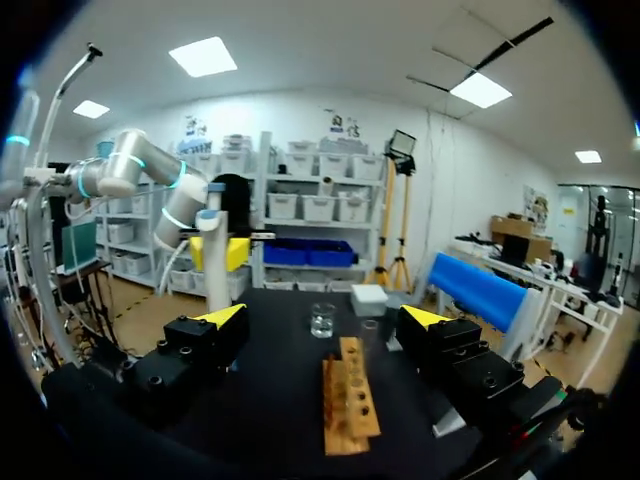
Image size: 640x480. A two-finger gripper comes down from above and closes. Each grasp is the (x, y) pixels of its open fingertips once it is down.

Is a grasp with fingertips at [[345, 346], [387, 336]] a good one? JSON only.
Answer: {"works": true}

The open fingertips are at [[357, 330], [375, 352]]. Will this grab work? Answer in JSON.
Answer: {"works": true}

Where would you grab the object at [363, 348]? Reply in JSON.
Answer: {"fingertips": [[355, 344], [377, 337]]}

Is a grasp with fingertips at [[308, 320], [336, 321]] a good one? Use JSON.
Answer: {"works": true}

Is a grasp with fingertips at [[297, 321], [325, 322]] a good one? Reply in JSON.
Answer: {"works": false, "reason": "finger_hits_object"}

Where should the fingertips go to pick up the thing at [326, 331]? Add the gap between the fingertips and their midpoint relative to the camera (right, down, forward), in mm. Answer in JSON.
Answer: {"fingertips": [[307, 322], [337, 322]], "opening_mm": 79, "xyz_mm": [-5, 232, 523]}

